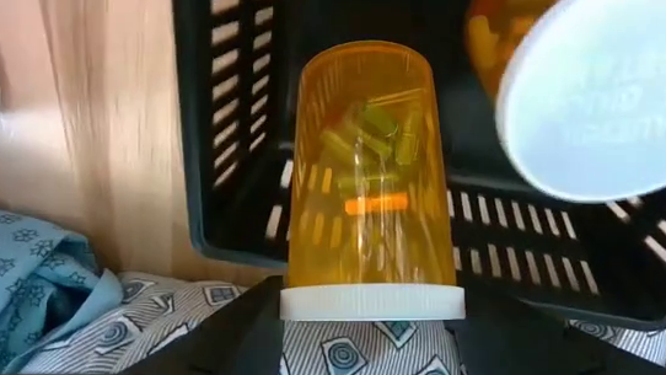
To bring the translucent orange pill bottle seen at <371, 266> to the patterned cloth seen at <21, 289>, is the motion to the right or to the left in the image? left
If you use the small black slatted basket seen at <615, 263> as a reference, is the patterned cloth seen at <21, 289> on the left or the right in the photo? left
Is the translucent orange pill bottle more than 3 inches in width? no
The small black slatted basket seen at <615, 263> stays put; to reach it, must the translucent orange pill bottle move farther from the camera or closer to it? farther
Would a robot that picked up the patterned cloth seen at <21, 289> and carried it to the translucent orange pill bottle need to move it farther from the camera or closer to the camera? closer
